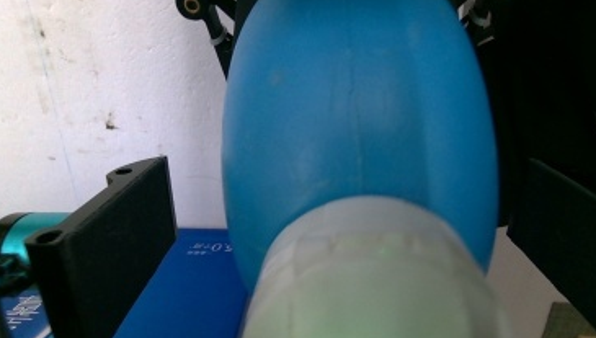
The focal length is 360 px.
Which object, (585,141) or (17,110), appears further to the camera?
(585,141)

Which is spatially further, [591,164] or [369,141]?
[591,164]

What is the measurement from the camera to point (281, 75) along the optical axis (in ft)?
0.236

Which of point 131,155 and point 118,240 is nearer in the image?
point 118,240

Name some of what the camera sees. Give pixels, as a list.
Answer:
- cloudy white cap (373,291)

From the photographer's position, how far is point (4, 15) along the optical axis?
25.1 cm

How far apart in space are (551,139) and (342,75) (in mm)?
329

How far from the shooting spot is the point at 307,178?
70mm

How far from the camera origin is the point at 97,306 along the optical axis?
6.9cm

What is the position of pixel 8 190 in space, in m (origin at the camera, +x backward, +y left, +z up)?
(-0.295, 0.235, -0.017)

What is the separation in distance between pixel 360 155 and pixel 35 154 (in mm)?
306

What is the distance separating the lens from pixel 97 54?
0.841 ft

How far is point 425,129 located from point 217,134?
0.727 ft

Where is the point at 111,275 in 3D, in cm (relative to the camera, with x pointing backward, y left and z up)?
(-7.3, 3.8, -2.1)

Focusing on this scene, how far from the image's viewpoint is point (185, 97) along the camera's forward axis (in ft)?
0.865

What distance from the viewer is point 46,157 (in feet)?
0.932

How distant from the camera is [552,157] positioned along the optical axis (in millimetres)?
315

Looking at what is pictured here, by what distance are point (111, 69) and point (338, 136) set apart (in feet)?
0.811
